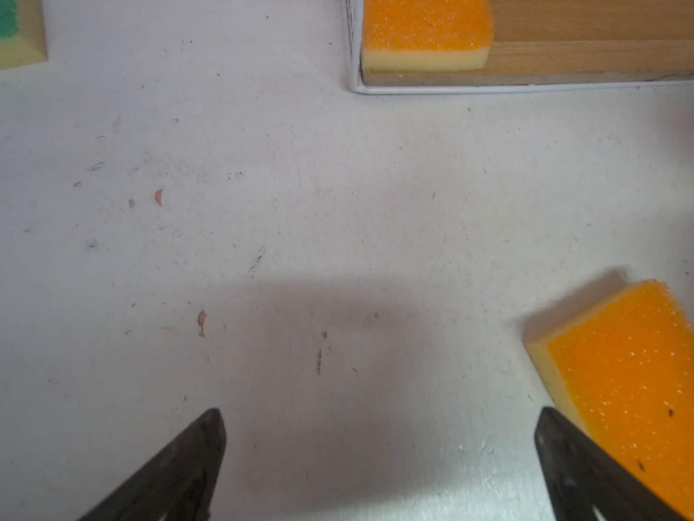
depth of the point at (654, 248): 0.16 m
the point at (195, 248) / the point at (102, 96) distance: 0.10 m
the point at (195, 248) depth value: 0.16 m
the point at (102, 96) distance from lens: 0.18 m
camera range to the point at (576, 28): 0.18 m
